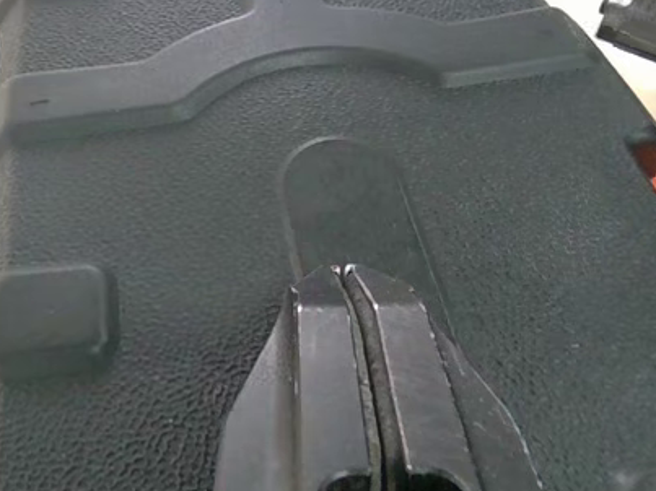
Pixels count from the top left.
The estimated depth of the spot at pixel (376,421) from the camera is 6 cm.
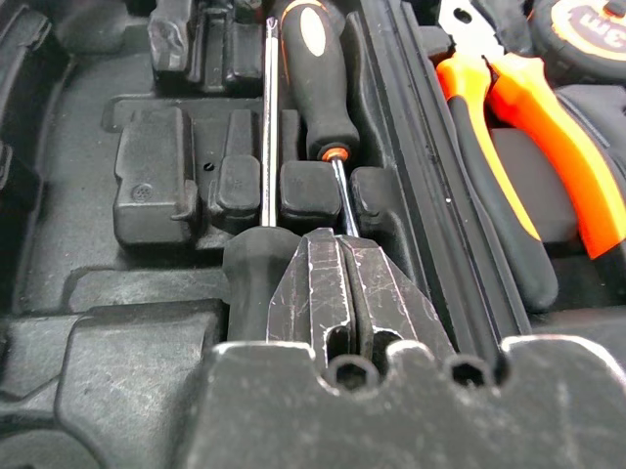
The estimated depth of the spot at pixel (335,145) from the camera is 13 cm.
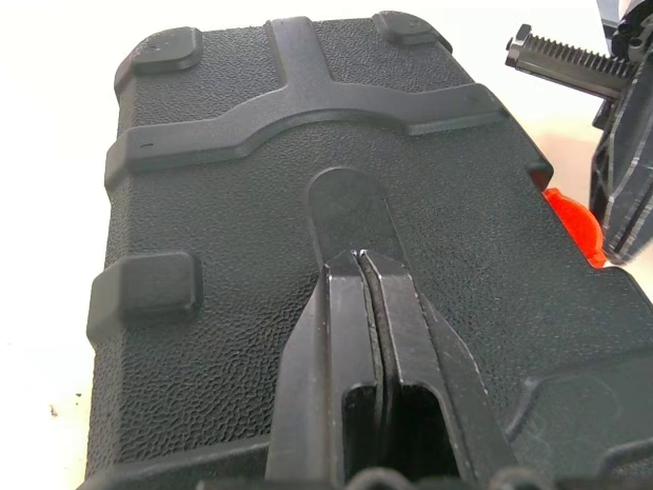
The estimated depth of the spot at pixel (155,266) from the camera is 10 cm.
